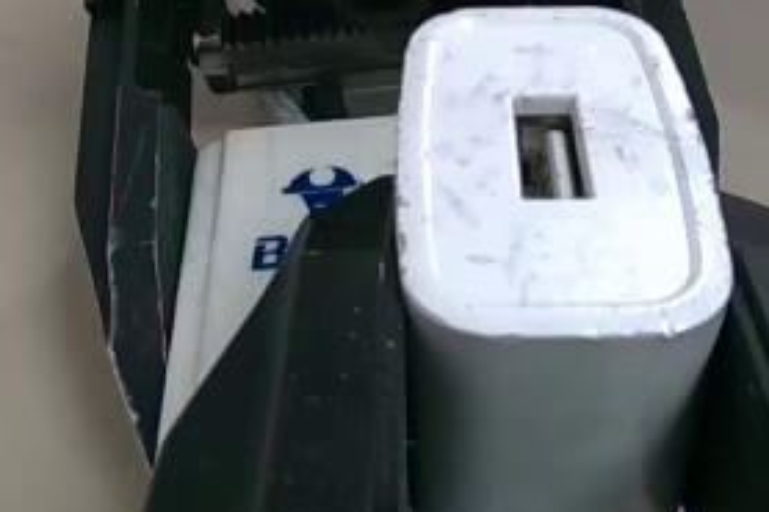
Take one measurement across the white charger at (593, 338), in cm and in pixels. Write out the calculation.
True size ≈ 2.0 cm
Endpoints: (415, 344), (713, 334)
Size in pixels = √((713 - 415)² + (344 - 334)²) = 298 px
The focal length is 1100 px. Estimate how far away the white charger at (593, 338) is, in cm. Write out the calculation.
Depth = focal length × true size / size in pixels = 1100 × 2.0 / 298 = 7.4 cm
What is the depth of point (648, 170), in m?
0.083
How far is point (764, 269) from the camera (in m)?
0.081
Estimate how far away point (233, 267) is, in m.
0.139
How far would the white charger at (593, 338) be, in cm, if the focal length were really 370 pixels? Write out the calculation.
Depth = focal length × true size / size in pixels = 370 × 2.0 / 298 = 2.5 cm
